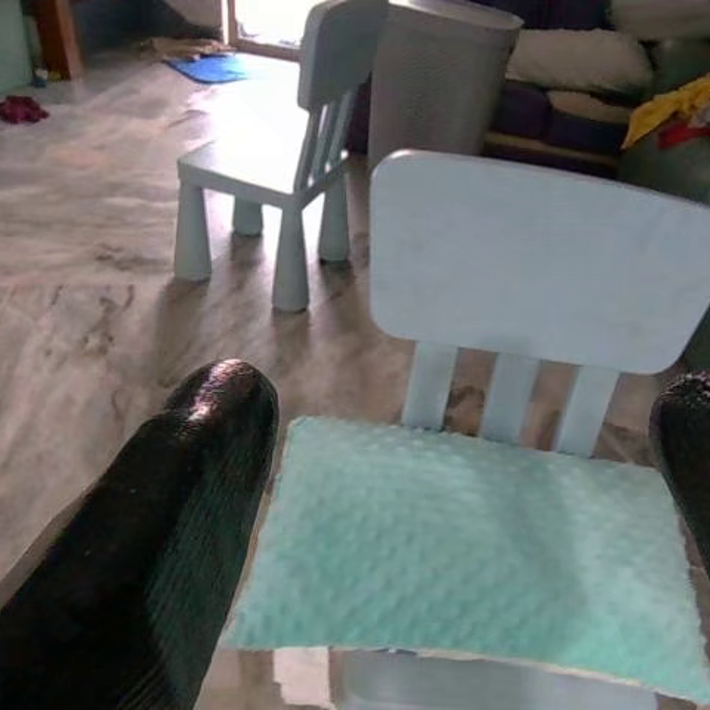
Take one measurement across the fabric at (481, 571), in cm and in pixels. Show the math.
Physical size ≈ 20.8 cm
Opposite edges: (472, 655), (497, 444)
Size in pixels = √((497 - 472)² + (655 - 444)²) = 212 px
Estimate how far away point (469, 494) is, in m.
0.582
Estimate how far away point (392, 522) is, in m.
0.550
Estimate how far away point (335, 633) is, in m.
0.504
